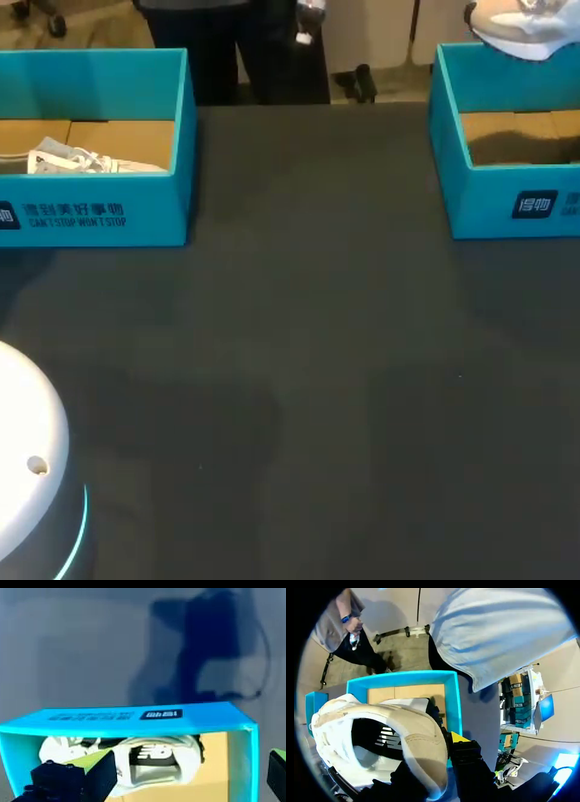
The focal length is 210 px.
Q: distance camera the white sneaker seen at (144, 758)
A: Approximately 337mm.
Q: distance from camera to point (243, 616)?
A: Depth: 319mm.
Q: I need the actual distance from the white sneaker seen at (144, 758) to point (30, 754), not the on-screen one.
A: Roughly 219mm.
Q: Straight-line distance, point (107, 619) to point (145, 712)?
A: Best guess: 179mm.
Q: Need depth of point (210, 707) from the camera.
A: 306mm or so.
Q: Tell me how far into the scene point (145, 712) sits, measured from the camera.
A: 320mm or so.
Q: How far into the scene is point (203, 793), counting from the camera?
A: Maybe 372mm.
